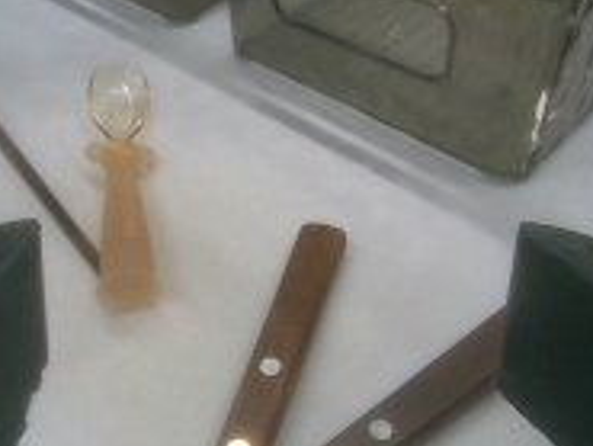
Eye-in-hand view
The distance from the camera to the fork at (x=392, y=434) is 0.188m.
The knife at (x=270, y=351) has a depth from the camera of 0.206m.
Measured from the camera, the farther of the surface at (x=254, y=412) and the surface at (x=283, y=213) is the surface at (x=283, y=213).
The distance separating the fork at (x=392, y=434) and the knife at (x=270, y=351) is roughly 0.041m.
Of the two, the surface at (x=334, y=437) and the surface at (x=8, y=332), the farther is the surface at (x=334, y=437).
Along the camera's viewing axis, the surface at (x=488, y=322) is 0.213m out.
